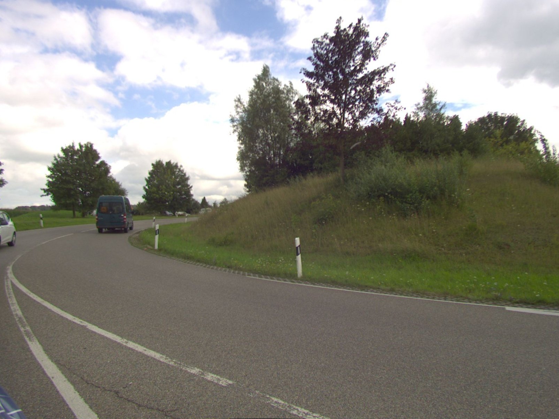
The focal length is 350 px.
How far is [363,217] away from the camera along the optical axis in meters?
14.4

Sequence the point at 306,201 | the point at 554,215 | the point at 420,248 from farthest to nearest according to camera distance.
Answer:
1. the point at 306,201
2. the point at 554,215
3. the point at 420,248

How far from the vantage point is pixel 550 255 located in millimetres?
10593

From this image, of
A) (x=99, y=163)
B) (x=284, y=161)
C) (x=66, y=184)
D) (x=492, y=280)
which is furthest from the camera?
(x=99, y=163)

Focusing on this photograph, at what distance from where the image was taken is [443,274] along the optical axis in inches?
390

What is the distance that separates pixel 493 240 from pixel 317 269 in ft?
19.2

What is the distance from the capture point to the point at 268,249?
48.3 ft

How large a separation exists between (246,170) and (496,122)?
3108 cm

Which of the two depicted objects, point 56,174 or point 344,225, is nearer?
point 344,225

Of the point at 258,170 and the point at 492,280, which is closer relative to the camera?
the point at 492,280

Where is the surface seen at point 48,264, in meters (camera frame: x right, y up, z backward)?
(-6.89, -1.58, -10.05)

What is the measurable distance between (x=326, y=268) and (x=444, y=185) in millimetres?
6561

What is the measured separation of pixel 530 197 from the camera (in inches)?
536

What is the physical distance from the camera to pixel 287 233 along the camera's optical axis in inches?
607

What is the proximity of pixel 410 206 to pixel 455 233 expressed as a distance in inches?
76.8

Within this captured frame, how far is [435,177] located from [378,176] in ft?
7.62

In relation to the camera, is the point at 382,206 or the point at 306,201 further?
the point at 306,201

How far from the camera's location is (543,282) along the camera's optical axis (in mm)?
8817

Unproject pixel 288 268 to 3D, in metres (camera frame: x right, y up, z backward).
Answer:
(0.27, -1.83, -11.20)

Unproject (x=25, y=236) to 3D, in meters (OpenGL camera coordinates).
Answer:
(-15.27, -1.61, -20.23)

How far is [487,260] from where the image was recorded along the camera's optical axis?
35.2 ft

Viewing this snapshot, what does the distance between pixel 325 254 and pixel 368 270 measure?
2425mm

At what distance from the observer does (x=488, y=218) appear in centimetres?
1268
